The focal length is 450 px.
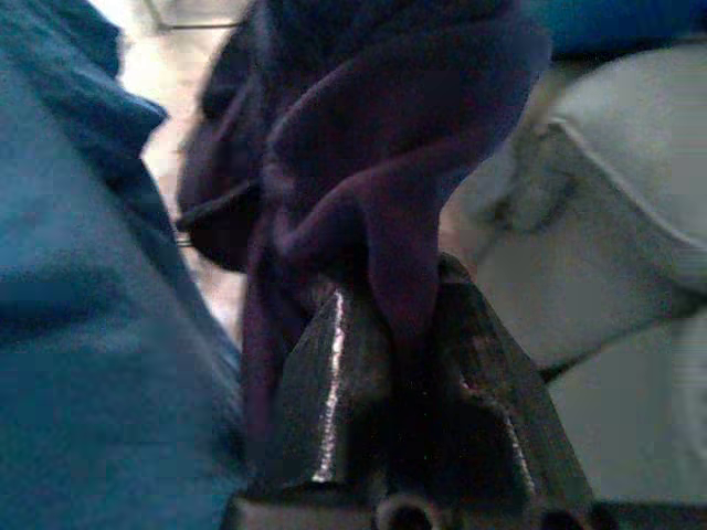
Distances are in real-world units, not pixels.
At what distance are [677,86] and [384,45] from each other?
352mm

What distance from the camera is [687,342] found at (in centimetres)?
27.4

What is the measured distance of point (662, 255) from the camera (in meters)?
0.300

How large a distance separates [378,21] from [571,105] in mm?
347

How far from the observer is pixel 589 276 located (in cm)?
38.5

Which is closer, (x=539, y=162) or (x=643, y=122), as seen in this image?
(x=643, y=122)

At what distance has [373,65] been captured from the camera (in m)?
0.072

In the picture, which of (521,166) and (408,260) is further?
(521,166)

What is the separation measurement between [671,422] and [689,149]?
0.178 meters

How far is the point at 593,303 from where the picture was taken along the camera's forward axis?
38.7 cm

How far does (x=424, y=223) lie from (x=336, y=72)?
0.031 m

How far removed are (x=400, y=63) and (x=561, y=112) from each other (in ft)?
1.141

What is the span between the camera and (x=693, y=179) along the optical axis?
0.950 ft

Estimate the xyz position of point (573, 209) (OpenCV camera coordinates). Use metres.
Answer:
(0.191, -0.043, 0.386)

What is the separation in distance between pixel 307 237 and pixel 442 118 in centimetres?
3.0

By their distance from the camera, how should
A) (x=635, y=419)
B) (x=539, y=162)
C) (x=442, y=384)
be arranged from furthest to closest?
(x=539, y=162)
(x=635, y=419)
(x=442, y=384)

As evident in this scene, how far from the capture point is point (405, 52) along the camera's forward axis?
0.231ft

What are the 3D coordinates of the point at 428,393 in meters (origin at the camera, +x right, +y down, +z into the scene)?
(0.011, 0.020, 0.067)

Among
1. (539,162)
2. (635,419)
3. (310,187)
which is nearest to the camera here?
(310,187)

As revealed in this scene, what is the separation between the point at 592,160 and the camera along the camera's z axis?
1.117ft

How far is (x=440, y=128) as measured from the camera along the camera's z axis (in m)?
0.070

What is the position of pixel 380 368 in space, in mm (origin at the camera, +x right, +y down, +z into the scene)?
(4, 15, 61)

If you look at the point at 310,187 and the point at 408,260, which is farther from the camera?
the point at 310,187
